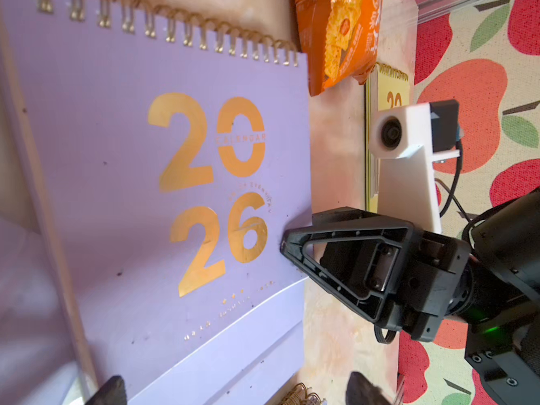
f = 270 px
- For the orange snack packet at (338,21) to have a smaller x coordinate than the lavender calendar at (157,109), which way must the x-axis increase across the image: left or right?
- left
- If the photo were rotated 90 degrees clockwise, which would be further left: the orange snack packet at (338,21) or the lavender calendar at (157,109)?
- the lavender calendar
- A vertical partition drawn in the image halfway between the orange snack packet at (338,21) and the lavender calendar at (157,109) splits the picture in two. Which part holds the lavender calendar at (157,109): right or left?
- left
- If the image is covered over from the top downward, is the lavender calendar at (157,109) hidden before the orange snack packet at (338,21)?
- no
